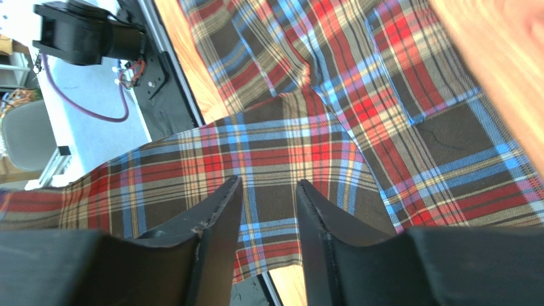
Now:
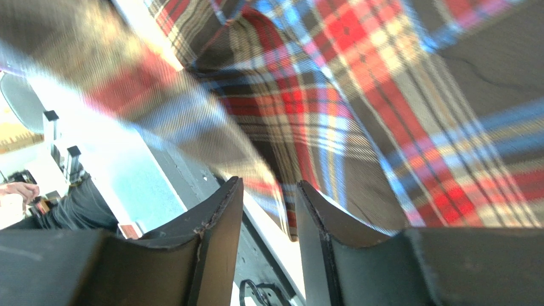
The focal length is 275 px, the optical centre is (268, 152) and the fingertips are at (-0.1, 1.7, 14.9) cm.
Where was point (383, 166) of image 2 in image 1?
[381, 195]
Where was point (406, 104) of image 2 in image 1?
[398, 155]
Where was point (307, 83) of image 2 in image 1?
[336, 139]
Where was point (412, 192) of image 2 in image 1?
[399, 213]
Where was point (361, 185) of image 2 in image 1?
[366, 207]
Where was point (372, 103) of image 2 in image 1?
[378, 153]
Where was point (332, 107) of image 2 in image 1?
[352, 155]
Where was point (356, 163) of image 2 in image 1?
[364, 192]
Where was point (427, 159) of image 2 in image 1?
[408, 190]
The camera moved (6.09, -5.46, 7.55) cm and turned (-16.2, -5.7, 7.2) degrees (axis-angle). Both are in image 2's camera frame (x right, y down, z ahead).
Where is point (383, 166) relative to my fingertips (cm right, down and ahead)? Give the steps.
Match in image 1: (381, 195)
Lens distortion: small
Corrected for the turn = (381, 195) rotated by (16.2, 5.7, -7.2) degrees = (415, 100)
Shift in y = 100 - 166 = -66 px
Pixels from centre = 100 - 152 = -52 px
Depth = (focal length × move down - pixels from centre × move ahead) / shift = (275 × (-5.46) - (-52) × 7.55) / (-66) = (-1501.5 - (-392.6)) / (-66) = -1108.9 / (-66) = 16.8 cm
Right of the camera = (x - centre x) × depth / focal length = (383 - 268) × 16.8 / 275 = 7.0 cm
Down from the camera = (y - centre y) × depth / focal length = (166 - 152) × 16.8 / 275 = 0.9 cm
From the fingertips = (right, down, depth) - fingertips = (7.0, 0.9, 16.8) - (-0.1, 1.7, 14.9) = (7.1, -0.8, 1.9) cm
Is that point where the fingertips would close? no
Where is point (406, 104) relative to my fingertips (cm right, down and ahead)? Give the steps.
Match in image 1: (398, 155)
Lens distortion: small
Corrected for the turn = (398, 155) rotated by (16.2, 5.7, -7.2) degrees = (435, 53)
Shift in y = 53 - 104 = -51 px
Pixels from centre = 53 - 152 = -99 px
Depth = (focal length × move down - pixels from centre × move ahead) / shift = (275 × (-5.46) - (-99) × 7.55) / (-51) = (-1501.5 - (-747.45)) / (-51) = -754.05 / (-51) = 14.8 cm
Right of the camera = (x - centre x) × depth / focal length = (406 - 268) × 14.8 / 275 = 7.4 cm
Down from the camera = (y - centre y) × depth / focal length = (104 - 152) × 14.8 / 275 = -2.6 cm
From the fingertips = (right, down, depth) - fingertips = (7.4, -2.6, 14.8) - (-0.1, 1.7, 14.9) = (7.5, -4.3, -0.1) cm
Is that point where the fingertips would close? no
